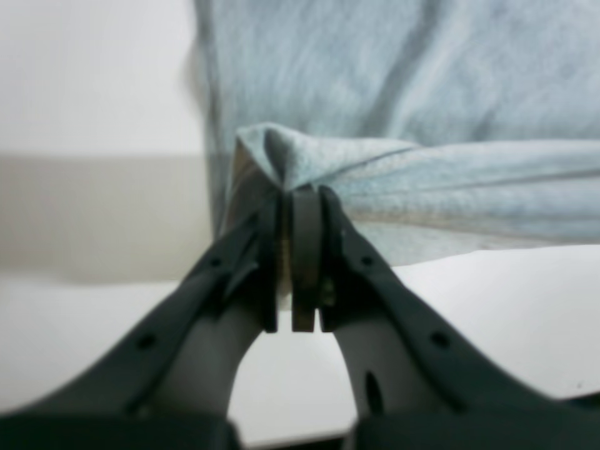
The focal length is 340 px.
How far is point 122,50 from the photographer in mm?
202

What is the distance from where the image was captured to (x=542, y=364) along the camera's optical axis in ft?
0.80

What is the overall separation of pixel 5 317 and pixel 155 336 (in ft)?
0.72

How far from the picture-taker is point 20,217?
0.21 m

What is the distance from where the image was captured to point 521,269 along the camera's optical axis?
0.24 meters

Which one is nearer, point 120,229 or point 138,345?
point 138,345

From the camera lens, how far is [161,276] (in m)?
0.22

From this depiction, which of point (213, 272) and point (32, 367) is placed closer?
point (213, 272)

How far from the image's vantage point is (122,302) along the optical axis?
0.22 meters

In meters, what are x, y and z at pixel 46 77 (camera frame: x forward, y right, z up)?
(0.199, -0.150, 0.087)

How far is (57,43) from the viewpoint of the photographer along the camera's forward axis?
0.20 metres

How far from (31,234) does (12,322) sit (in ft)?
0.19

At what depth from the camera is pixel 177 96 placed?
0.21 metres

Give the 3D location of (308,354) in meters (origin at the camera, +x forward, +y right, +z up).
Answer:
(0.234, 0.006, -0.089)

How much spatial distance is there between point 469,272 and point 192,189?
0.637 feet

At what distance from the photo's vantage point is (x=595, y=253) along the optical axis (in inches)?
9.29

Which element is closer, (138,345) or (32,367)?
(138,345)

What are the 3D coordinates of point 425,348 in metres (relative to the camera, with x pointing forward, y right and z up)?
(0.060, 0.022, -0.022)

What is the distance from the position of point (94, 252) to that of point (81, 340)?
59mm

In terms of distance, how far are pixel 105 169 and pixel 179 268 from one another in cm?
7.7

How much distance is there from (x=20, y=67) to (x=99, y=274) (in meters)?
0.13
